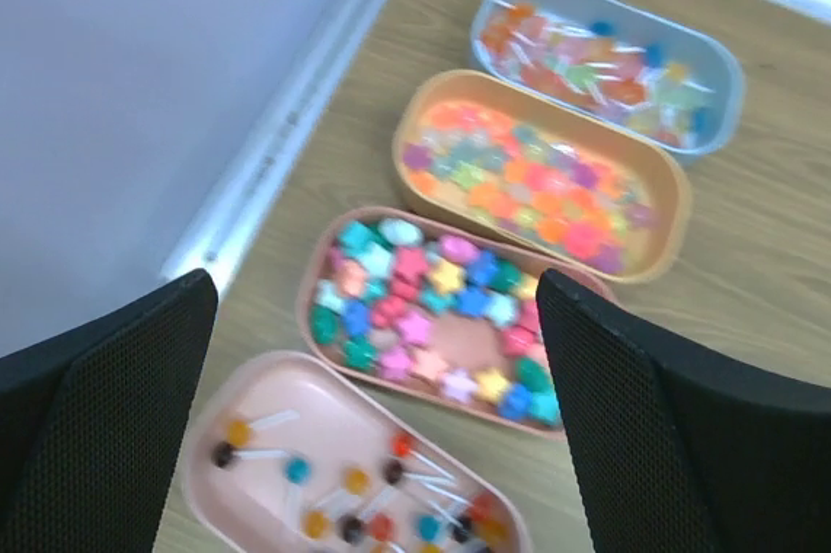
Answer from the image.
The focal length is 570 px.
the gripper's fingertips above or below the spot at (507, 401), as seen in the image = above
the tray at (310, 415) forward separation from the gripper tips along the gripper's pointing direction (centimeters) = 4.5
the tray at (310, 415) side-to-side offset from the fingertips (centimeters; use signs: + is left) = +4.6
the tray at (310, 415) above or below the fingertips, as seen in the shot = below
